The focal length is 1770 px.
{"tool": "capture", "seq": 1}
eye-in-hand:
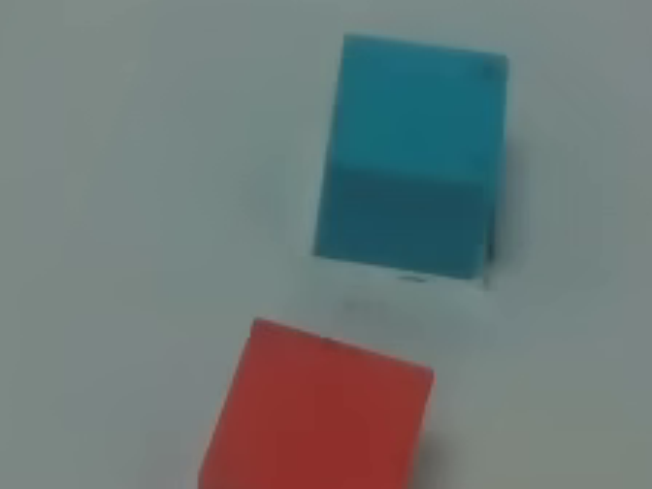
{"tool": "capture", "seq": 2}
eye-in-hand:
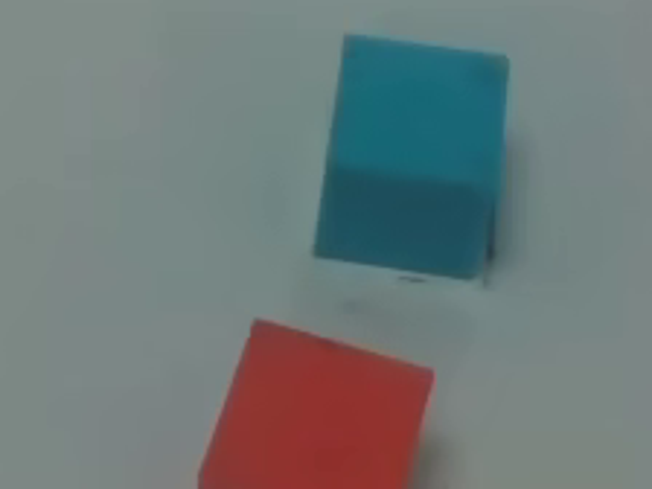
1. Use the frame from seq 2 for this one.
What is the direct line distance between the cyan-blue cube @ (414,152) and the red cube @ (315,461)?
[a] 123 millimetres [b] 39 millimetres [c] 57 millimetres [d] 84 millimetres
[d]
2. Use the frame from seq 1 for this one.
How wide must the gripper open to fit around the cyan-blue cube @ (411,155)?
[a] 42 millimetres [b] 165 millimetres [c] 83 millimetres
[a]
